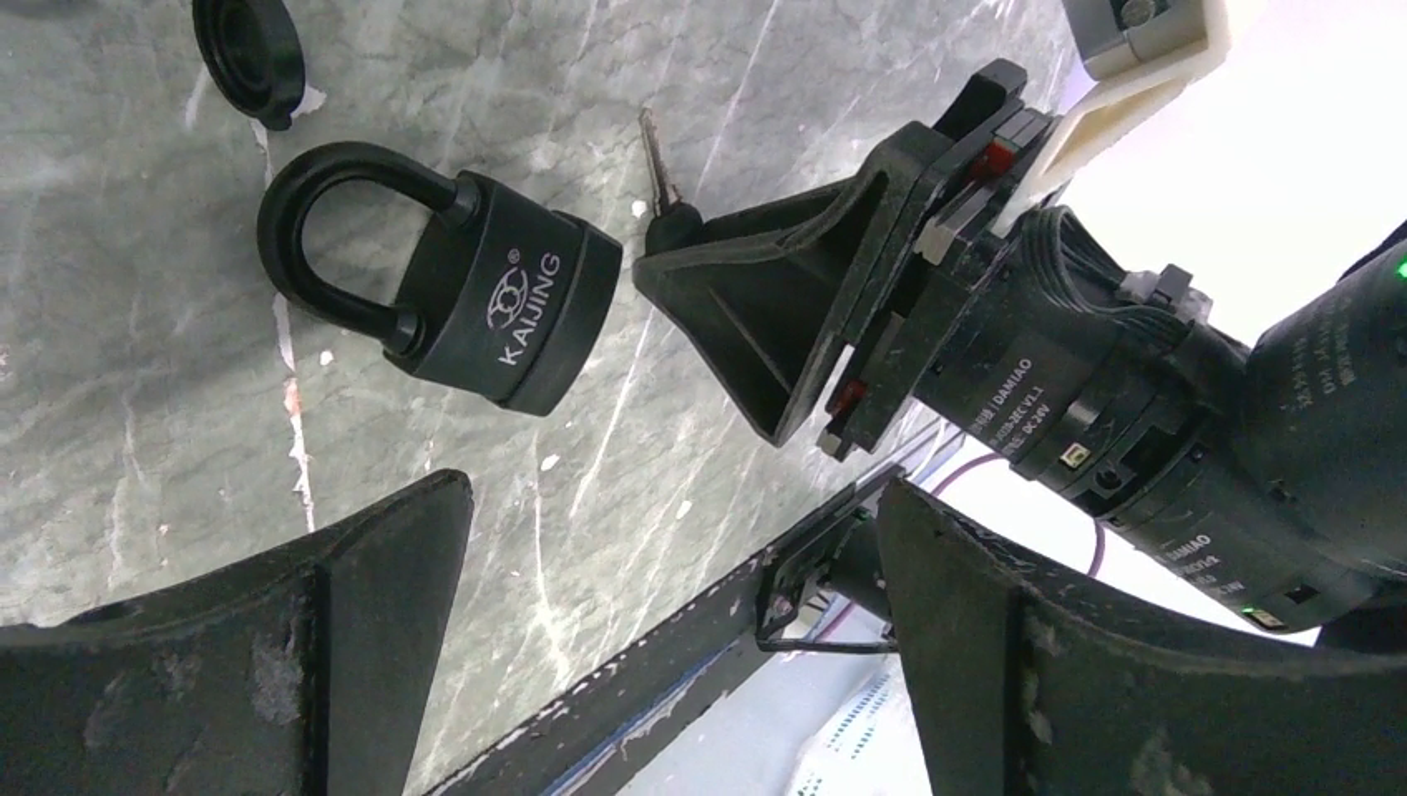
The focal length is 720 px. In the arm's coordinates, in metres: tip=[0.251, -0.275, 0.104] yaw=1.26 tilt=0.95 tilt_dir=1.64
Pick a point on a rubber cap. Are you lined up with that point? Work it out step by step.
Rubber cap: pixel (246, 33)
Going straight down, the gripper lands at: (468, 378)
Offset right in the picture ~ -0.030 m
Offset up in the picture ~ 0.083 m
Picture right, in the arm's axes = (cos(yaw), sin(yaw)) = (cos(1.26), sin(1.26)) = (0.306, 0.952)
Picture up, in the arm's axes = (-sin(yaw), cos(yaw)) = (-0.952, 0.306)
Move = offset right * picture right + offset up * picture up = -0.030 * (0.306, 0.952) + 0.083 * (-0.952, 0.306) = (-0.088, -0.003) m
New position = tip + move = (0.251, -0.275) + (-0.088, -0.003) = (0.163, -0.278) m
Length of the move = sqrt((-0.088)**2 + (-0.003)**2) = 0.088 m
Lined up (within 0.02 m)? 0.088 >= 0.02, so no
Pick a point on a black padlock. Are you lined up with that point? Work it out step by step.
Black padlock: pixel (490, 322)
Going straight down, the gripper lands at: (468, 378)
Offset right in the picture ~ 0.008 m
Offset up in the picture ~ 0.014 m
Picture right, in the arm's axes = (cos(yaw), sin(yaw)) = (cos(1.26), sin(1.26)) = (0.306, 0.952)
Picture up, in the arm's axes = (-sin(yaw), cos(yaw)) = (-0.952, 0.306)
Move = offset right * picture right + offset up * picture up = 0.008 * (0.306, 0.952) + 0.014 * (-0.952, 0.306) = (-0.011, 0.012) m
New position = tip + move = (0.251, -0.275) + (-0.011, 0.012) = (0.240, -0.263) m
Length of the move = sqrt((-0.011)**2 + 0.012**2) = 0.016 m
Lined up (within 0.02 m)? 0.016 < 0.02, so yes
